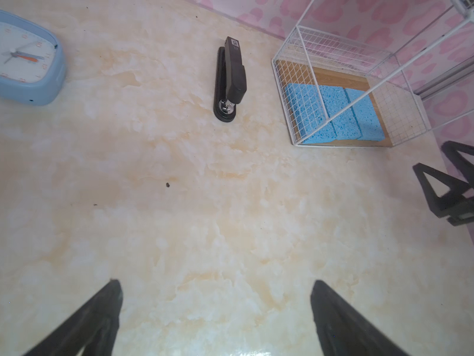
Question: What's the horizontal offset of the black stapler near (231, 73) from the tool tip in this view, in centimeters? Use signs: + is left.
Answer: -3.0

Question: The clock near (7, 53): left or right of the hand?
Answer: left

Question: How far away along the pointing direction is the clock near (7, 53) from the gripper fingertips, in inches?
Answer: 8.4

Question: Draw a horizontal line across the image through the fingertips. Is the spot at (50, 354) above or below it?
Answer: below

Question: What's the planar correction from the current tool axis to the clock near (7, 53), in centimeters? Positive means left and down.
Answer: 24.3, -10.5

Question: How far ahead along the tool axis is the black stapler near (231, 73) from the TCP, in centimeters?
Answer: 29.1

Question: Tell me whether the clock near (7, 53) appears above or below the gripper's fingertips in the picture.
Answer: above

